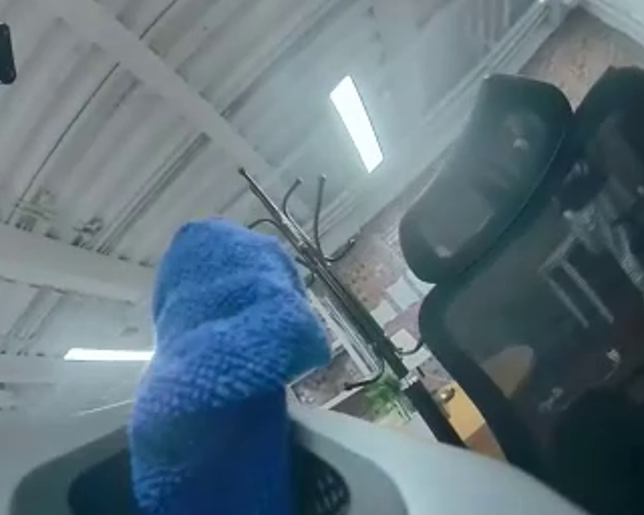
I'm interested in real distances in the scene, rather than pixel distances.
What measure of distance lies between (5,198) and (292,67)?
7.372ft

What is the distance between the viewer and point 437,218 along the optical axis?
1.766ft

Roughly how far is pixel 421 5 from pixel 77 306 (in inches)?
167.06

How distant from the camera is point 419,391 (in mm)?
699

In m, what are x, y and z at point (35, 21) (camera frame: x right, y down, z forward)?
(-1.256, -1.176, 0.777)

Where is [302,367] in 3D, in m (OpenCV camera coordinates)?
(-0.004, 0.028, 0.077)

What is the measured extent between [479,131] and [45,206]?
2.314 m

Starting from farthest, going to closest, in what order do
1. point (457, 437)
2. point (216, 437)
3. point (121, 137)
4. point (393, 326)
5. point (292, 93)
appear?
point (393, 326) → point (292, 93) → point (121, 137) → point (457, 437) → point (216, 437)

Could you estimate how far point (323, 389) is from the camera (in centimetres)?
322.4

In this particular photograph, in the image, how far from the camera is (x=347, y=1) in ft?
6.267

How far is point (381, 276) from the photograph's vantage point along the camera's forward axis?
3400 mm

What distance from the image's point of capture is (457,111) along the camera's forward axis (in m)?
3.211

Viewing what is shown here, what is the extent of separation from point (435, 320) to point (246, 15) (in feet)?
6.489

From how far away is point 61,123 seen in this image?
1216 mm

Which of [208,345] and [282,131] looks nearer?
[208,345]

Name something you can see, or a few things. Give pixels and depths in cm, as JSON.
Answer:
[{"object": "cloth", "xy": [226, 439], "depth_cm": 6.2}]

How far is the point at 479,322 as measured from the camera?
0.487 meters

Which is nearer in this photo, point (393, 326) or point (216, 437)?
point (216, 437)
